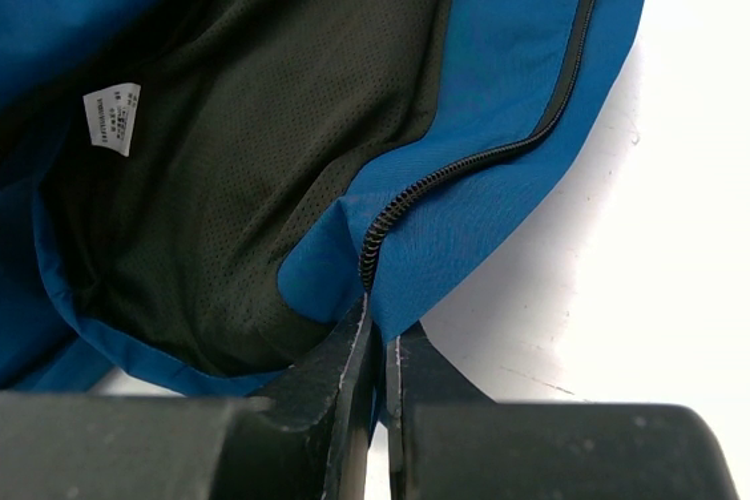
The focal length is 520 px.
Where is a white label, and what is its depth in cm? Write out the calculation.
Location: (111, 119)
Opposite edges: (102, 147), (113, 85)
Size in pixels = √((113 - 102)² + (147 - 85)²) = 63 px
Physical size ≈ 2.9 cm
Depth = focal length × physical size / size in pixels = 520 × 2.9 / 63 = 23.9 cm
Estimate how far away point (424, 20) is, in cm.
22.3
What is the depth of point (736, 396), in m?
0.193
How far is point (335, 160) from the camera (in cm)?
20.0
